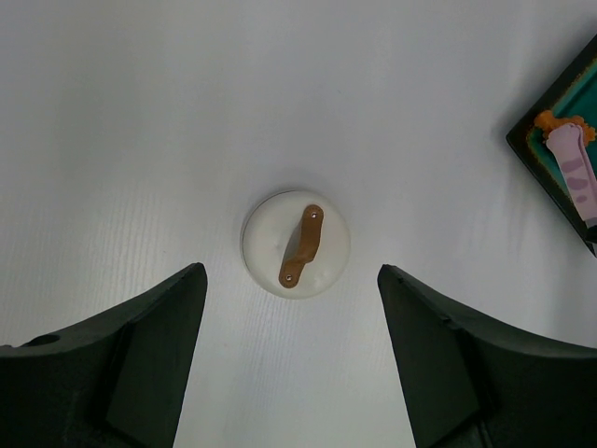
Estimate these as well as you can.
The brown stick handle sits 20 cm from the gripper's fingertips.
